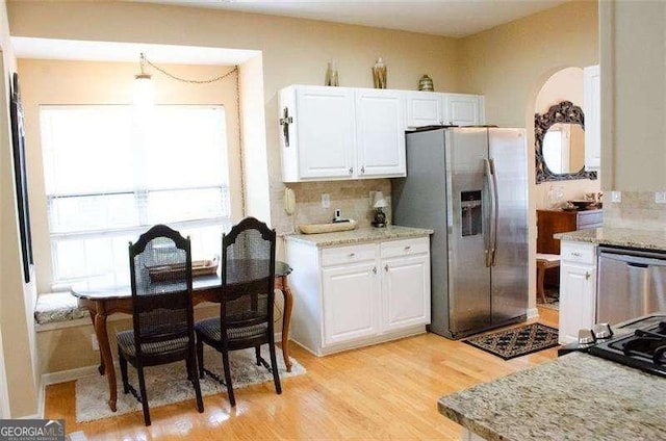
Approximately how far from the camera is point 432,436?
113 inches

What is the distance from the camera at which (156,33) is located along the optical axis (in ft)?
13.0

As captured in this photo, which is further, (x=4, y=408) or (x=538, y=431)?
(x=4, y=408)

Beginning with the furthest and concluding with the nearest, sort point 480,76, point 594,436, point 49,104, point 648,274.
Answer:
point 480,76 > point 49,104 > point 648,274 > point 594,436

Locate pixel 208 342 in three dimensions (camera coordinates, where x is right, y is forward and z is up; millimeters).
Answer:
(-811, 3482, -797)

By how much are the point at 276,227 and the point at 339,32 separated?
1807 mm

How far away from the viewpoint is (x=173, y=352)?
3.24m

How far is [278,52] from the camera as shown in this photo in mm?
4438

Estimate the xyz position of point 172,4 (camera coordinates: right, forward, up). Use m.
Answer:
(-1.19, 3.96, 1.60)

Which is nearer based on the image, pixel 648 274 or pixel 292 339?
pixel 648 274

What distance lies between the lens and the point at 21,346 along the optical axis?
3.15 meters

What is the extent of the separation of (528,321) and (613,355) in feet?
12.3

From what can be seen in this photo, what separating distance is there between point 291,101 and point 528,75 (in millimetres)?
2178

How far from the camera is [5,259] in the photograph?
9.96 ft

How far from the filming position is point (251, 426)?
3055 millimetres

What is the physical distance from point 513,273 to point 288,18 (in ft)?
9.65

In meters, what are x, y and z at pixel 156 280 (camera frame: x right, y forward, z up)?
(-1.04, 3.15, -0.35)

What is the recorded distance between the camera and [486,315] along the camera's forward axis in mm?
4629

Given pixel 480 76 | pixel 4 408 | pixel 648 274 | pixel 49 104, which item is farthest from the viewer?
pixel 480 76

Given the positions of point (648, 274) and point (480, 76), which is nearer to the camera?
point (648, 274)

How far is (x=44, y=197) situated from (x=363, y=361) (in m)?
2.81

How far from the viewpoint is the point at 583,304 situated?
3.89m

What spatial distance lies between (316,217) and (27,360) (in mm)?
2434
